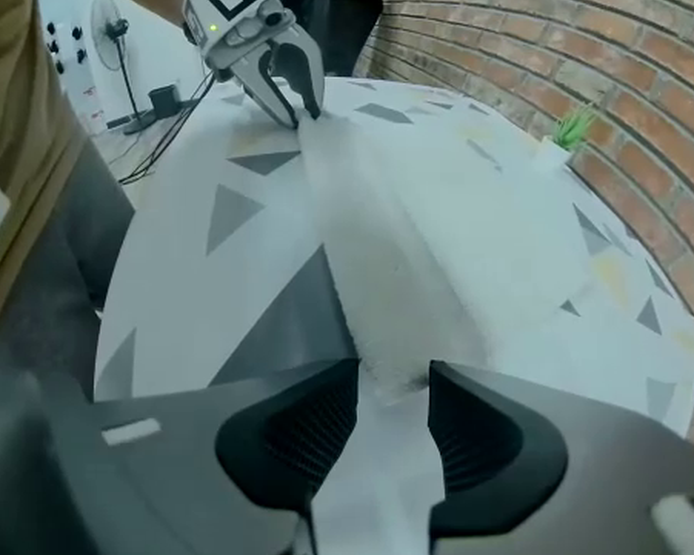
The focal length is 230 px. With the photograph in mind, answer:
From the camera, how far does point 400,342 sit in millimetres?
129

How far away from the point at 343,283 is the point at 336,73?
116.6 centimetres

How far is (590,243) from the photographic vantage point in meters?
0.175

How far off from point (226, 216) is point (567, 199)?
1.329 feet

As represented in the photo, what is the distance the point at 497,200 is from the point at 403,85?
0.452 m

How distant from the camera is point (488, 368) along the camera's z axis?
118mm

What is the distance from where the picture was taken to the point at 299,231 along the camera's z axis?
0.539 feet

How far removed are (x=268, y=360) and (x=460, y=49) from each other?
0.769 meters

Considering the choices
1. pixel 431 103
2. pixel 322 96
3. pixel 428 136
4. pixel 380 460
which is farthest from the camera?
pixel 431 103

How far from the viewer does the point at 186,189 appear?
18.6cm

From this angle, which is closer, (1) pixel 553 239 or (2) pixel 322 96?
(1) pixel 553 239

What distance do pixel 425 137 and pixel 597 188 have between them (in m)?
0.314

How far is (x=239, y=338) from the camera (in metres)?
0.123

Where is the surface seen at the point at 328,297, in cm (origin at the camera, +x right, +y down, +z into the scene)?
(-1.1, 1.2, 13.8)

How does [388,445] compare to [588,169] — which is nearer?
[388,445]

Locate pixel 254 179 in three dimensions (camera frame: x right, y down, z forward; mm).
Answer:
(-86, -86, 196)

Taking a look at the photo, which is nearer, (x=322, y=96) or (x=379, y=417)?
(x=379, y=417)

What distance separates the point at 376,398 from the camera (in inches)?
4.52

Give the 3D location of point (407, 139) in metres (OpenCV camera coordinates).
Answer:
(0.072, -0.179, 0.259)

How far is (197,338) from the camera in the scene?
0.121m

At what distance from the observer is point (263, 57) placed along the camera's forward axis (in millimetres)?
188

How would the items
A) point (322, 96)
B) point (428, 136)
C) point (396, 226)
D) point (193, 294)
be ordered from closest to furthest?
point (193, 294), point (396, 226), point (322, 96), point (428, 136)

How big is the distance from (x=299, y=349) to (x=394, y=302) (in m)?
0.062
